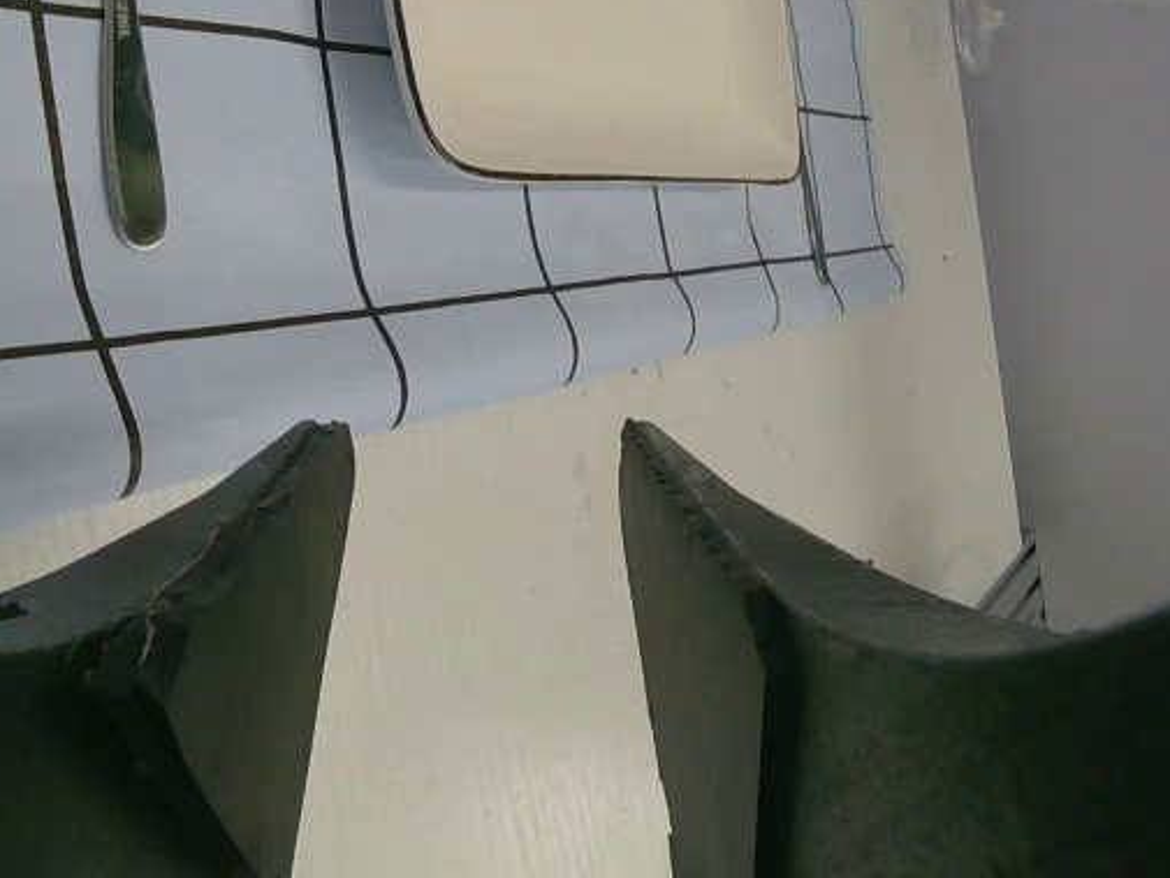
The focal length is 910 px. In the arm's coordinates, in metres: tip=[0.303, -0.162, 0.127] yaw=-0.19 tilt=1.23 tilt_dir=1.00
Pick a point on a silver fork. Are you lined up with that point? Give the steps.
Silver fork: at (133, 147)
Where the gripper would land if it went straight down: (190, 460)
Offset right in the image ~ -0.018 m
Offset up in the image ~ 0.076 m
Image right, in the arm's axes = (cos(yaw), sin(yaw)) = (cos(-0.19), sin(-0.19)) = (0.982, -0.189)
Image up, in the arm's axes = (-sin(yaw), cos(yaw)) = (0.189, 0.982)
Move = offset right * image right + offset up * image up = -0.018 * (0.982, -0.189) + 0.076 * (0.189, 0.982) = (-0.003, 0.078) m
Goal = tip + move = (0.303, -0.162) + (-0.003, 0.078) = (0.300, -0.084) m
Length of the move = sqrt((-0.003)**2 + 0.078**2) = 0.078 m
Lined up (within 0.02 m)? 0.078 >= 0.02, so no
